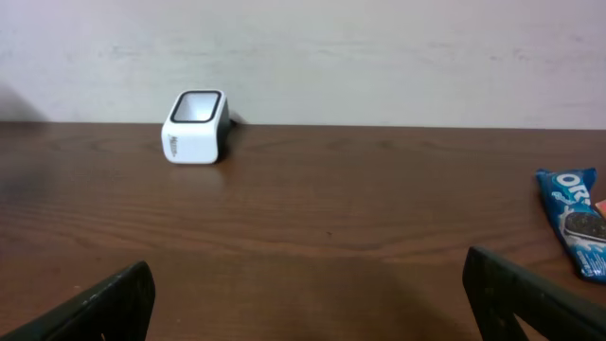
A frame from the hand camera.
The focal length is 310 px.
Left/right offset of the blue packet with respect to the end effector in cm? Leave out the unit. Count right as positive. 28.6
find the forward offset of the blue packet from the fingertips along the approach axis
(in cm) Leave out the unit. 19.4
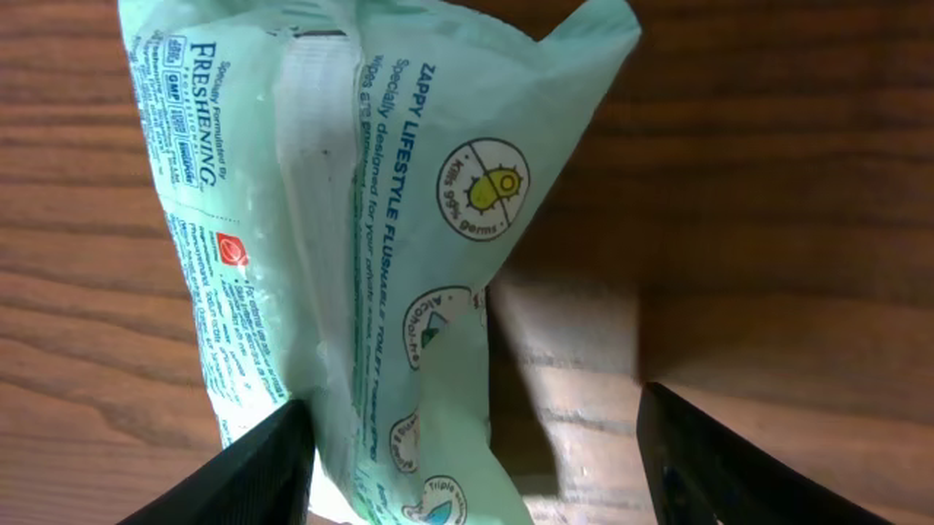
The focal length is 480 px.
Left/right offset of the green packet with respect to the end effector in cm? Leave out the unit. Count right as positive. -1.4
